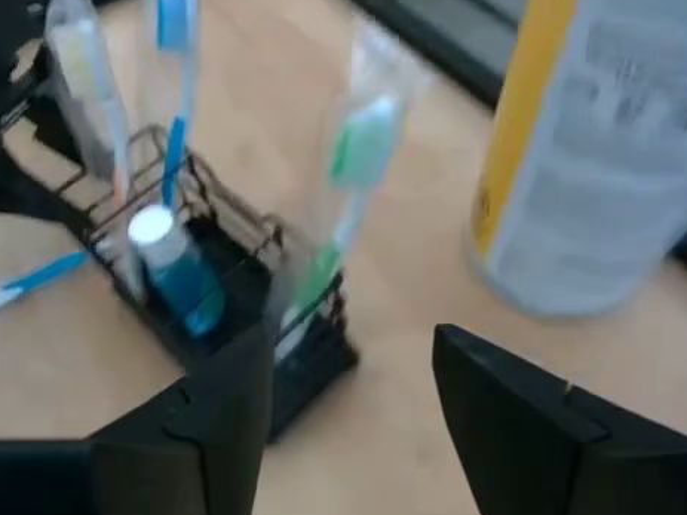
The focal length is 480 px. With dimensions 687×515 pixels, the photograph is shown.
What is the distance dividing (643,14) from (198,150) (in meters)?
0.322

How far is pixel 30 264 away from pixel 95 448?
1.224 ft

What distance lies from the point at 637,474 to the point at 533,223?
206mm

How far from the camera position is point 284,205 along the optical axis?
1.163 ft

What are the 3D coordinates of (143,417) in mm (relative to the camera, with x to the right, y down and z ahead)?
(-26, 21, 61)

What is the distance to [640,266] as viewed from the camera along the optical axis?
248 mm

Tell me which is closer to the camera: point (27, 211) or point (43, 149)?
point (27, 211)

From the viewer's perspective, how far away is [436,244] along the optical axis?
0.326 meters

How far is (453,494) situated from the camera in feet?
0.793

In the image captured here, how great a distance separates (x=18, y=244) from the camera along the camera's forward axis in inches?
13.78

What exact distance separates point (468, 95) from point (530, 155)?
8.20 inches

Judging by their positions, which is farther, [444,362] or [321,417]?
[321,417]

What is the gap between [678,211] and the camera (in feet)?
0.674

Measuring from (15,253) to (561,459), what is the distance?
397 mm

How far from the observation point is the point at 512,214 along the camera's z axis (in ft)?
0.827

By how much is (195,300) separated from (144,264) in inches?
1.41

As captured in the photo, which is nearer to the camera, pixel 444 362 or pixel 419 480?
pixel 444 362

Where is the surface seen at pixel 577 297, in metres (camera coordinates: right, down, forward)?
(0.127, 0.022, 0.273)

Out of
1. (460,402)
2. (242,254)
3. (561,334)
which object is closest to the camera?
(460,402)

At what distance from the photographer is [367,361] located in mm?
283

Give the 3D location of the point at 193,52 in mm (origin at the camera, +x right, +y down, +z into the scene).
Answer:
(-68, -92, 211)

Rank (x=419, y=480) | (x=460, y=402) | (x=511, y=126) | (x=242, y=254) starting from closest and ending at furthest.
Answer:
(x=460, y=402)
(x=511, y=126)
(x=419, y=480)
(x=242, y=254)

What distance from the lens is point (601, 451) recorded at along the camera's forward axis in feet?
0.189
